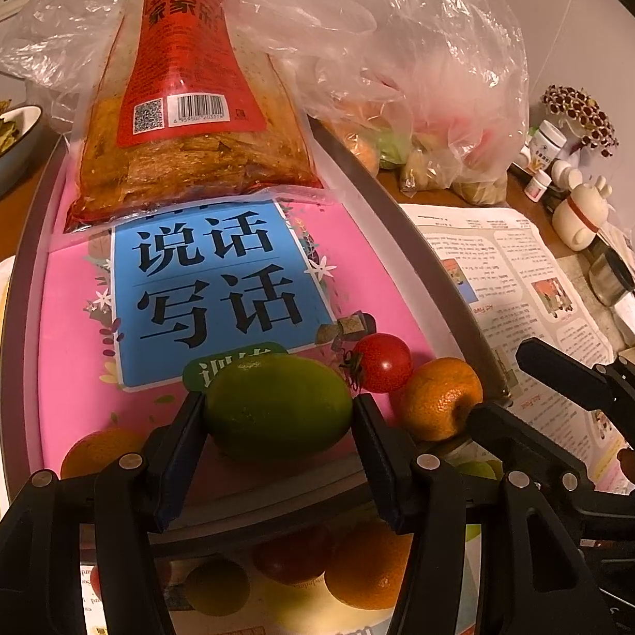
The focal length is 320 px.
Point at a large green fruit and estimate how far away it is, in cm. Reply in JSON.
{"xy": [270, 407], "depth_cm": 9.9}
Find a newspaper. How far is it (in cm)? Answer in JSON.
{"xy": [497, 260], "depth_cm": 24.2}
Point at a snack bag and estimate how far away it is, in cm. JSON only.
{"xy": [193, 115], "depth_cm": 15.8}
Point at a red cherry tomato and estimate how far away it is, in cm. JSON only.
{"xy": [386, 365], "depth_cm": 13.4}
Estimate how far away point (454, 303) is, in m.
0.157
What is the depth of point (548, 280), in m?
0.245
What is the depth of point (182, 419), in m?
0.095
